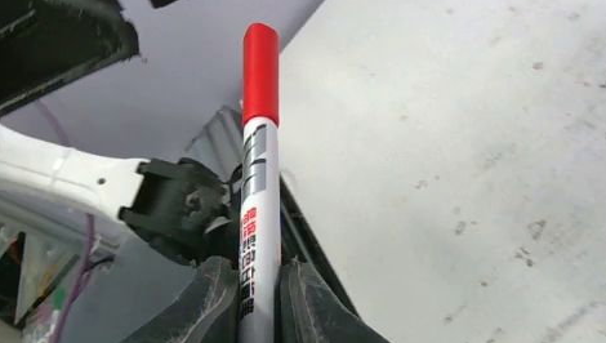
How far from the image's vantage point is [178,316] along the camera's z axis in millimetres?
97

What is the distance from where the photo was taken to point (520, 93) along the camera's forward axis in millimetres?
457

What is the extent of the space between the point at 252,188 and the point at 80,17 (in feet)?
0.269

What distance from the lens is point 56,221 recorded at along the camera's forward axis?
2.658 ft

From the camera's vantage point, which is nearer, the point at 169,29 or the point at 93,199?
the point at 93,199

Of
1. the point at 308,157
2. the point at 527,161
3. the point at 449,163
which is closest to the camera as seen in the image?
the point at 527,161

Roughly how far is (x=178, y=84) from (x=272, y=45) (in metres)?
0.615

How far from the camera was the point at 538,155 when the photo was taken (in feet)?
1.366

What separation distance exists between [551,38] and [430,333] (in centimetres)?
25.3

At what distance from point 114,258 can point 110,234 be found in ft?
0.128

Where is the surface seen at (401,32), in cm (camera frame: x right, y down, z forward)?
(10.3, -14.5, 60.5)

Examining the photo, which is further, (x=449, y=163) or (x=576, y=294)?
(x=449, y=163)

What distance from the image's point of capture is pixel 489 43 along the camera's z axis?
1.661ft

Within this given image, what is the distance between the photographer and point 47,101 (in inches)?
28.55

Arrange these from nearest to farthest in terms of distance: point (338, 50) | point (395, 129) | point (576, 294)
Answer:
point (576, 294), point (395, 129), point (338, 50)

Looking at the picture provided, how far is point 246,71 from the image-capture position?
17.8 centimetres

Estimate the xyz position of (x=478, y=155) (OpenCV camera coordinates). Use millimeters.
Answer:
(139, -12, 455)

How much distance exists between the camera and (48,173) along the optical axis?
1.686ft

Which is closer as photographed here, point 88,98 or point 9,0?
point 9,0

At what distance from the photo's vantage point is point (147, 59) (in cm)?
74.0

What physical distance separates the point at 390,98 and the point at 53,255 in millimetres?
765

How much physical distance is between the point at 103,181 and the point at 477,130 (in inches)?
13.09

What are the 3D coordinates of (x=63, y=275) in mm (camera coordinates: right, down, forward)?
(-417, 181, 944)
